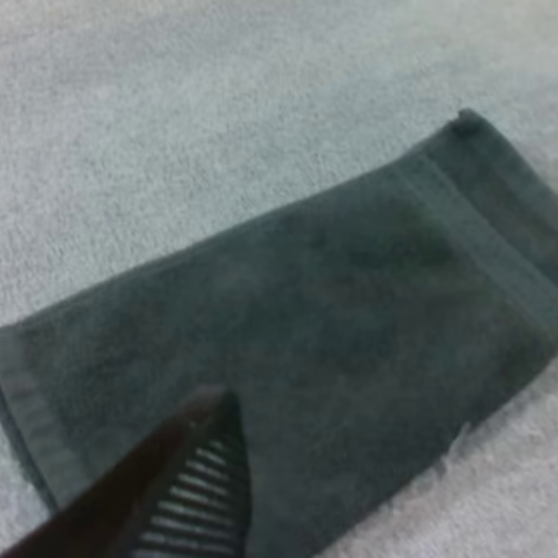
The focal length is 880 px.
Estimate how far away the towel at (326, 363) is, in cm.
37.4
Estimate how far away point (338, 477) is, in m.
0.335
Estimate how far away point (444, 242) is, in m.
0.409
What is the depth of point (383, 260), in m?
0.394
